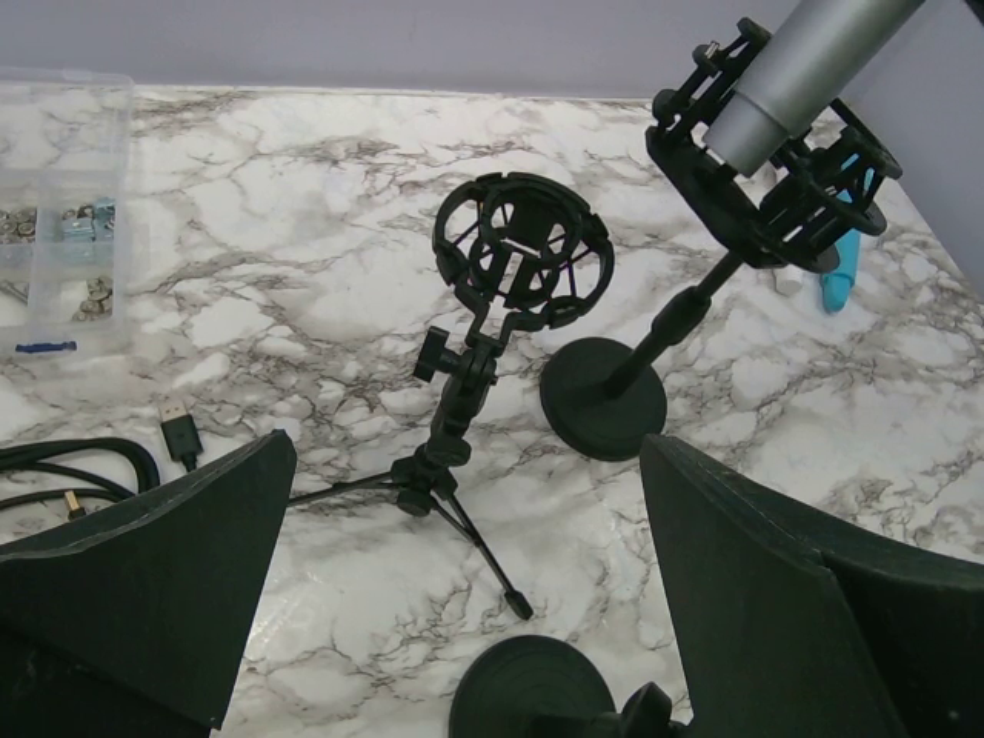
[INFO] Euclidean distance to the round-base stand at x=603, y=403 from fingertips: 35.1 cm
